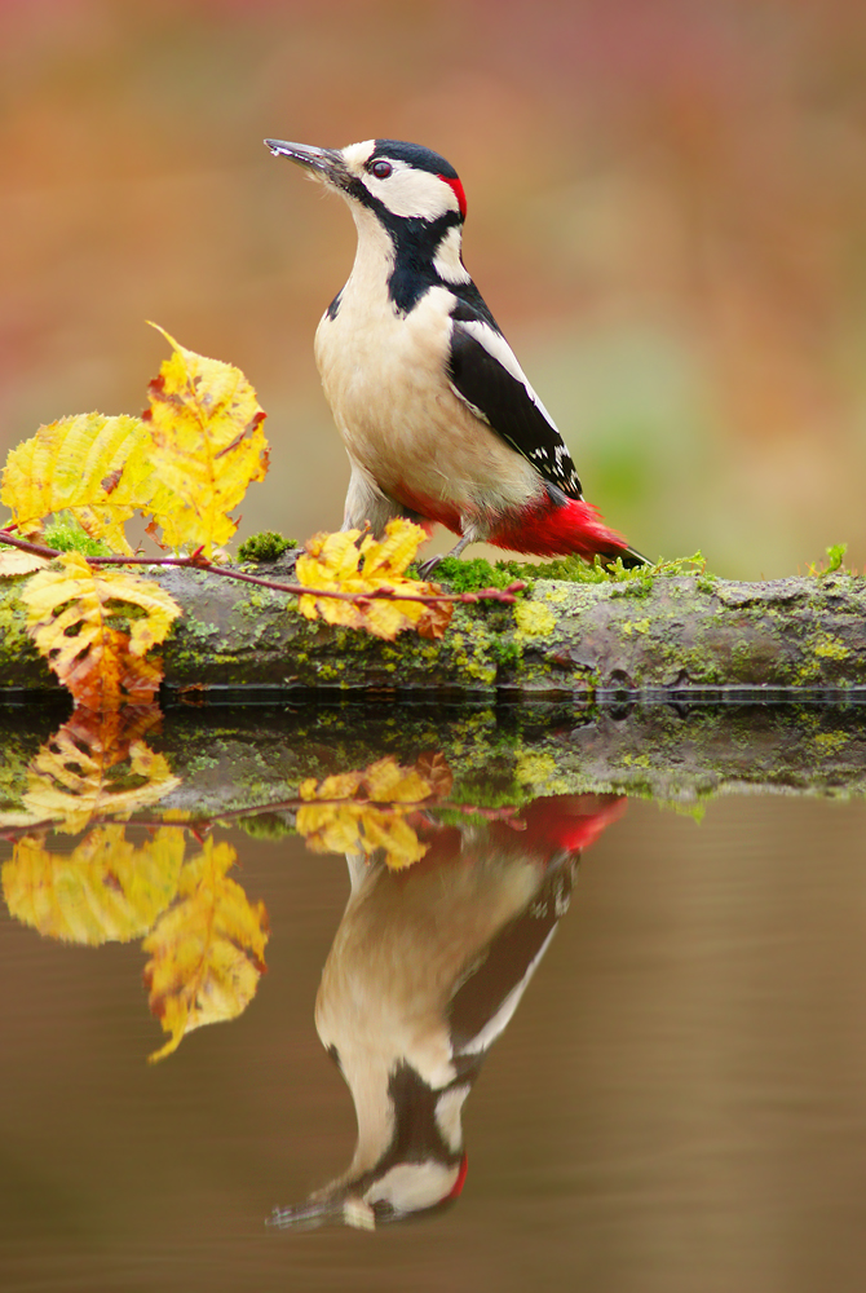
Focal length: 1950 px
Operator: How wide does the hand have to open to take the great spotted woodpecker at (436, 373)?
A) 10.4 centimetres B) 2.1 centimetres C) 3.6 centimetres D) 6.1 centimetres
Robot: D
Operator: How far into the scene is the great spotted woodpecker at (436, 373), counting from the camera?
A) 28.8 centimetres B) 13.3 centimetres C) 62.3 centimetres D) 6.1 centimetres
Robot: C
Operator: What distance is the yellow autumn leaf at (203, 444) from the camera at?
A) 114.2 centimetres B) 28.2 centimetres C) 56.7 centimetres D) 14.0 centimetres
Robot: C
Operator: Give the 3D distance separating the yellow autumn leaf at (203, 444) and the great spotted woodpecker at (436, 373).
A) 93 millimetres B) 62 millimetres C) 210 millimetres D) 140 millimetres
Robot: A
